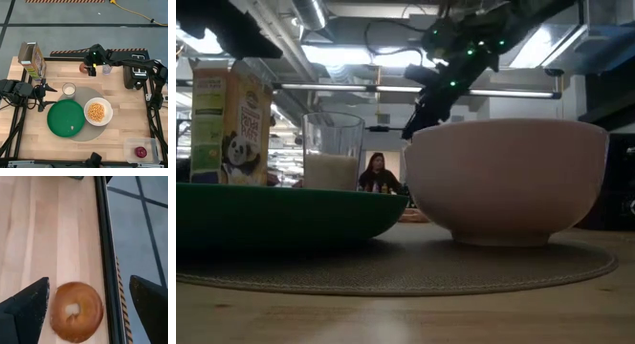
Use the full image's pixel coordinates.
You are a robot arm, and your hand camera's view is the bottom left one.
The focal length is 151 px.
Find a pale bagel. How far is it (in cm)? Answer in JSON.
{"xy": [76, 311], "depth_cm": 25.5}
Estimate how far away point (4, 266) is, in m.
0.258
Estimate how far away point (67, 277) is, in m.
0.293
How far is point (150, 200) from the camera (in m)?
2.205
